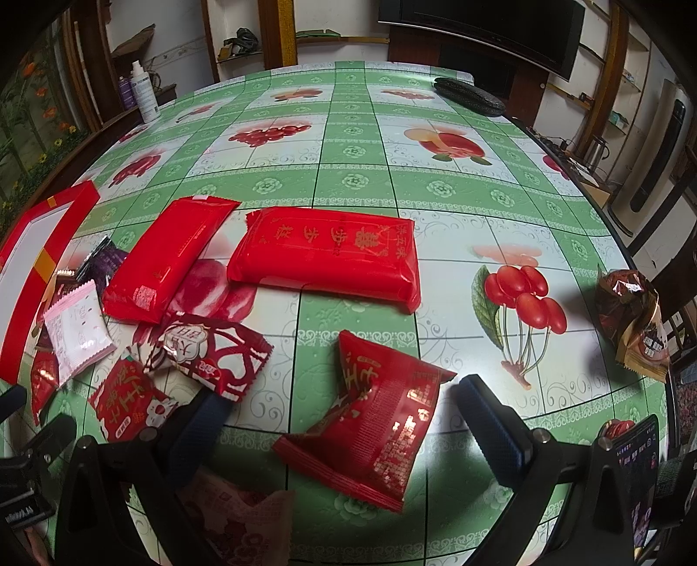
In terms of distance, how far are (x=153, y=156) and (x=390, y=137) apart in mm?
316

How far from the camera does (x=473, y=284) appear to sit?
0.14 metres

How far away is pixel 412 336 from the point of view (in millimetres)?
127

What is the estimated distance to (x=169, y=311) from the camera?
0.438 feet

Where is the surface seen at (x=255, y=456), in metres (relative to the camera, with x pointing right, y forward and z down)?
(-0.038, 0.096, 0.067)

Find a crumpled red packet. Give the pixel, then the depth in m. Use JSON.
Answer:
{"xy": [370, 418], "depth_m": 0.082}

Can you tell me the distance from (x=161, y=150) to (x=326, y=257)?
33.7 cm

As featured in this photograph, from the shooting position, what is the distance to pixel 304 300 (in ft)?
0.45

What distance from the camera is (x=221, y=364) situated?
0.09 metres

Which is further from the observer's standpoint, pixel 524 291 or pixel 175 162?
pixel 175 162

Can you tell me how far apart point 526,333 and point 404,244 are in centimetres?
8.6

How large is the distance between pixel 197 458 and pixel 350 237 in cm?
12.4

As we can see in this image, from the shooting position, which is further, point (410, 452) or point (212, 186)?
point (212, 186)

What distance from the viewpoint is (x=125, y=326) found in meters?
0.13

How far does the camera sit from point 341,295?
0.14m

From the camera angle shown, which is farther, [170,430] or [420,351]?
[420,351]

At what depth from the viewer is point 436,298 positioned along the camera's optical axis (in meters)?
0.14

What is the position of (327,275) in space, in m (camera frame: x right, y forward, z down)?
(-0.008, 0.129, -0.012)
